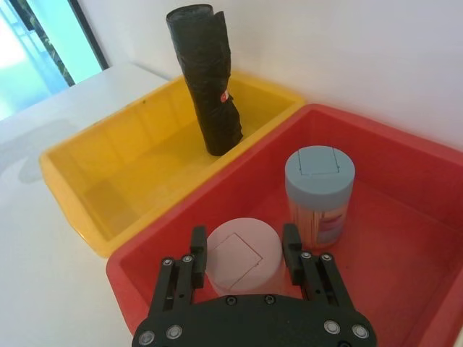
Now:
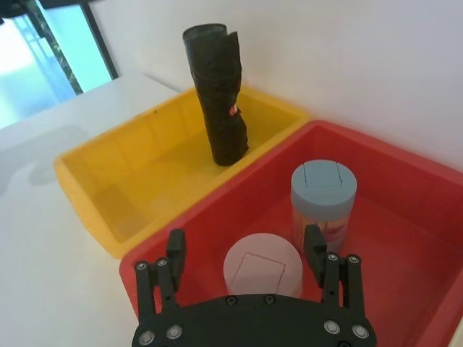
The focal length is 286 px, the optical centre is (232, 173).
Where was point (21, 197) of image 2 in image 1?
[11, 196]
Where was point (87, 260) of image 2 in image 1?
[79, 258]
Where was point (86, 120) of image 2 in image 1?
[76, 113]
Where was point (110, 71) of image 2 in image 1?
[100, 62]
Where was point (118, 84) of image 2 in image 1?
[107, 75]
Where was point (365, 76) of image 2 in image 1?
[362, 54]
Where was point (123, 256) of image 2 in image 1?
[110, 254]
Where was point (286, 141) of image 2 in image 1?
[280, 127]
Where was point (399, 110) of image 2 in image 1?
[399, 89]
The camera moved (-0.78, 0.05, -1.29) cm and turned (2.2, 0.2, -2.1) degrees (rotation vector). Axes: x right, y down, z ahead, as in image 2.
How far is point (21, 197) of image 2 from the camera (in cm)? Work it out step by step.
Same point in image 1: (11, 196)
Lens distortion: small
With the camera's turn undone = (11, 196) rotated by (-2.2, -0.2, 2.1) degrees = (8, 199)
Shift in x = 8 - 21 = -13 px
Pixels from centre = 8 - 232 = -224 px
Depth = (focal length * move right - pixels from centre * move ahead) / shift = (286 * (-0.78) - (-224) * (-1.29)) / (-13) = (-223.08 - 288.96) / (-13) = -512.04 / (-13) = 39.4 cm
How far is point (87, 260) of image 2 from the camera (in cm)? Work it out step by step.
Same point in image 1: (79, 258)
Lens distortion: small
With the camera's turn undone = (79, 258) rotated by (-2.2, -0.2, 2.1) degrees = (73, 264)
Shift in x = 73 - 87 = -14 px
Pixels from centre = 73 - 232 = -159 px
Depth = (focal length * move right - pixels from centre * move ahead) / shift = (286 * (-0.78) - (-159) * (-1.29)) / (-14) = (-223.08 - 205.11) / (-14) = -428.19 / (-14) = 30.6 cm
